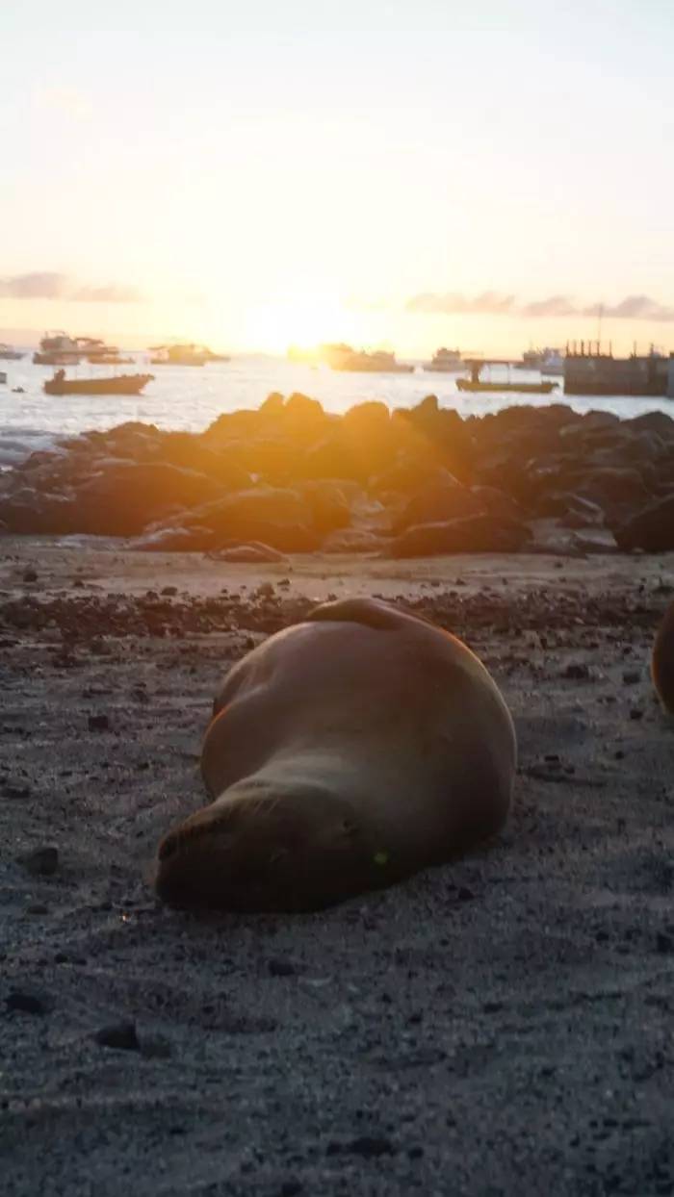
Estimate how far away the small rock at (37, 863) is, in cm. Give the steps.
Edges: (19, 858), (59, 858)
True size: about 11.4 cm
Size in the image = 59 - 19 = 40 px
Focal length: about 1440 px
Depth = focal length * true size / size in the image = 1440 * 11.4 / 40 = 410.4 cm
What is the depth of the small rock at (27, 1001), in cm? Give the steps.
Edges: (5, 1000), (49, 1007)
True size: about 10.1 cm
Size in the image = sqrt((49 - 5)^2 + (1007 - 1000)^2) = 45 px
Depth = focal length * true size / size in the image = 1440 * 10.1 / 45 = 323.2 cm
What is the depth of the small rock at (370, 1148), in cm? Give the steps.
Edges: (347, 1148), (394, 1146)
True size: about 8.6 cm
Size in the image = sqrt((394 - 347)^2 + (1148 - 1146)^2) = 47 px
Depth = focal length * true size / size in the image = 1440 * 8.6 / 47 = 263.5 cm
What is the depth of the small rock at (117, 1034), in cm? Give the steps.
Edges: (94, 1036), (138, 1036)
True size: about 9.2 cm
Size in the image = 138 - 94 = 44 px
Depth = focal length * true size / size in the image = 1440 * 9.2 / 44 = 301.1 cm
